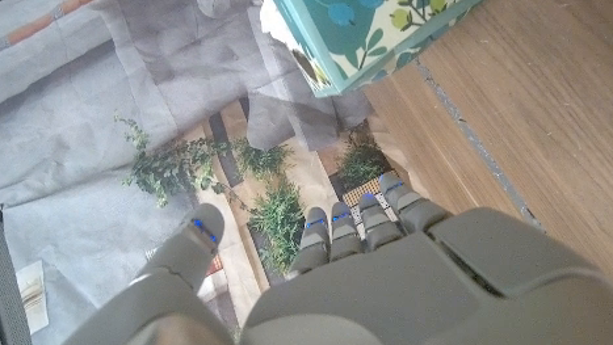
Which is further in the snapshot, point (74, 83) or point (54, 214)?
point (74, 83)

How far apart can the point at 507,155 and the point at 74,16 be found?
1.012 meters

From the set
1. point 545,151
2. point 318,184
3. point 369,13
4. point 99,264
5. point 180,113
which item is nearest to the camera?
point 369,13

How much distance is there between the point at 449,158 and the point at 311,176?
27.1 cm

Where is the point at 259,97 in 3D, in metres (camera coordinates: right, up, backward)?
(-0.104, 0.157, -0.696)

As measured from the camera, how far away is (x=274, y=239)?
57.9cm

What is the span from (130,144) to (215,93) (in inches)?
8.96

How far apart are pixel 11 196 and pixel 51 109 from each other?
19.8 cm

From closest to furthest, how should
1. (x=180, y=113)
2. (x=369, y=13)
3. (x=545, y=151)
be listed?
(x=369, y=13) → (x=545, y=151) → (x=180, y=113)

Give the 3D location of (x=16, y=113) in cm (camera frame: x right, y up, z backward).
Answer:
(-67.8, 12.6, -77.1)

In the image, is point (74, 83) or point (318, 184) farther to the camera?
point (74, 83)

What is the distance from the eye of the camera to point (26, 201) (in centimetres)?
71.9

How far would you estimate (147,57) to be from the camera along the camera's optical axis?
29.11 inches

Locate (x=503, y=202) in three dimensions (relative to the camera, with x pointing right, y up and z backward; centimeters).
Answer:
(22.1, -3.1, -30.7)

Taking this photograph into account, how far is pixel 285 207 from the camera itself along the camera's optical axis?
582mm

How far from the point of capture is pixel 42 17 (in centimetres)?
83.8

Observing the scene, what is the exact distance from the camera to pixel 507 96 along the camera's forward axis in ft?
0.740

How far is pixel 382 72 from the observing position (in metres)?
0.195

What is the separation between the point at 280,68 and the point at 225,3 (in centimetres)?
21.2

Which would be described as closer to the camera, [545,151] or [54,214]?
[545,151]

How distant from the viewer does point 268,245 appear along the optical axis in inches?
22.82

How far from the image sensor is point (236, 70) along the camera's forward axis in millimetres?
706

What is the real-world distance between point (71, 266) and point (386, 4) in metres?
0.770
